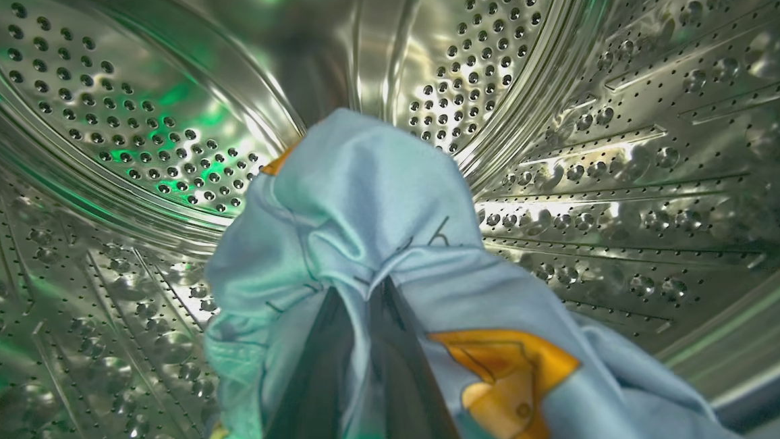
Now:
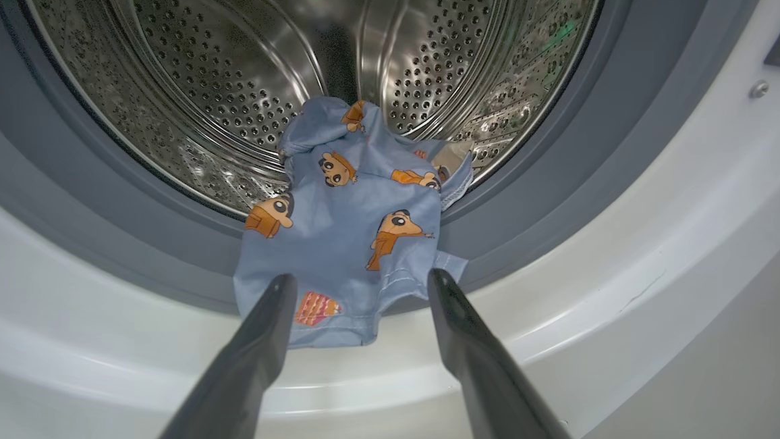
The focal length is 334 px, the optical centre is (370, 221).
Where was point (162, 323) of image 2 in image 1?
out of view
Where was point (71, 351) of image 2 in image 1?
out of view
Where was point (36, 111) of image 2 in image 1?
out of view
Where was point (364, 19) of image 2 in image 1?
[358, 15]
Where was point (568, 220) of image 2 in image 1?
out of view
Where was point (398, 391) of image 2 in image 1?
out of view
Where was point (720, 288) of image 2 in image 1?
out of view
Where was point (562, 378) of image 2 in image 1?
out of view
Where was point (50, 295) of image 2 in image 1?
out of view
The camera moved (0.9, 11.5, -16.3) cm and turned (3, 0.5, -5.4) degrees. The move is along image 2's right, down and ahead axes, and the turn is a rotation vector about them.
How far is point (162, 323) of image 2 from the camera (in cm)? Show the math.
In image 1: out of view, so can't triangulate
Estimated depth: about 18.8 cm
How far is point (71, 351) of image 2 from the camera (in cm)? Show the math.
In image 1: out of view, so can't triangulate
Estimated depth: about 18.3 cm
